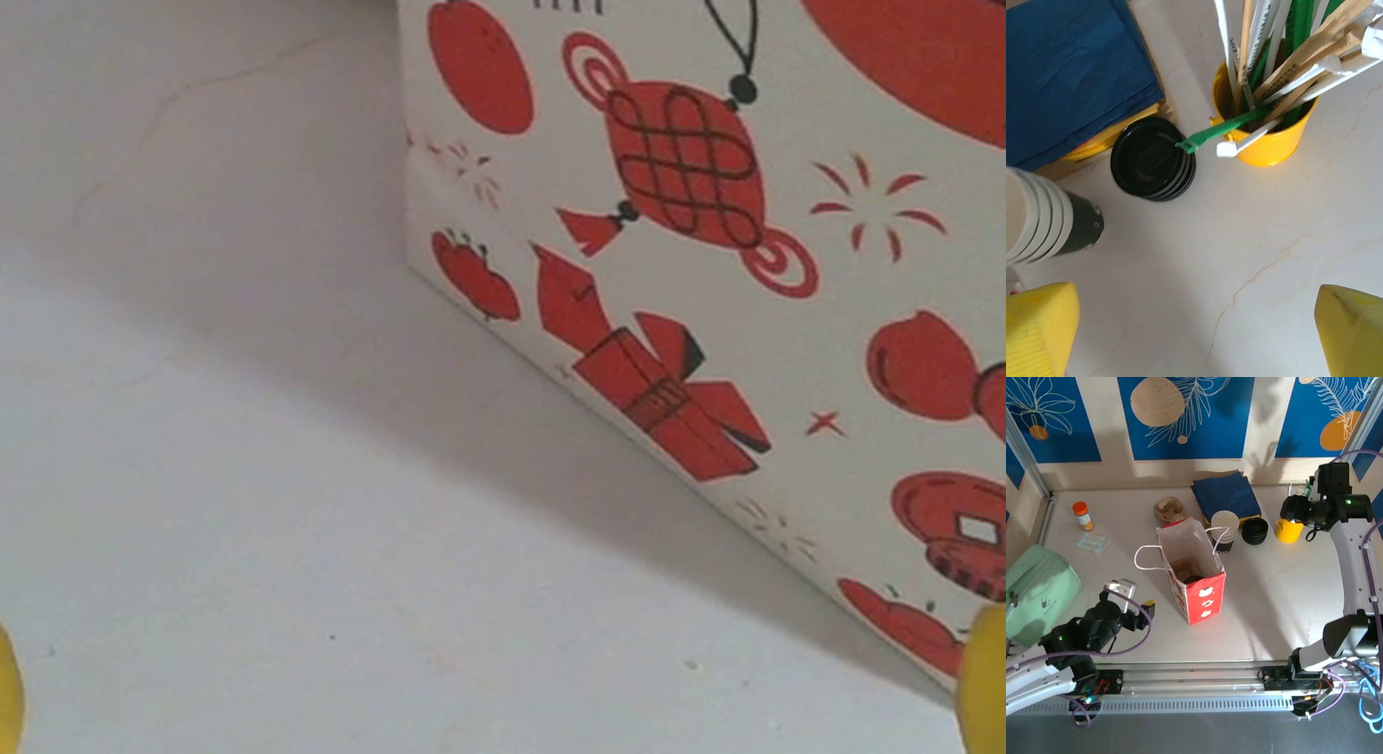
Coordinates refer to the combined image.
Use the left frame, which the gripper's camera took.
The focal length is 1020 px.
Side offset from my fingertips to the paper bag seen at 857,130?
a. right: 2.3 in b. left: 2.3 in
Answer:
a
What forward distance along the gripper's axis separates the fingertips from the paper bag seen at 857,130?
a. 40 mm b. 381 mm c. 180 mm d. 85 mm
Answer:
d
